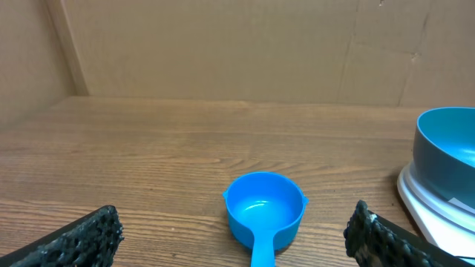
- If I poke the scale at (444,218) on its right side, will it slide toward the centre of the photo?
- yes
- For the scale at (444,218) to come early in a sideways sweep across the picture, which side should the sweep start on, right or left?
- right
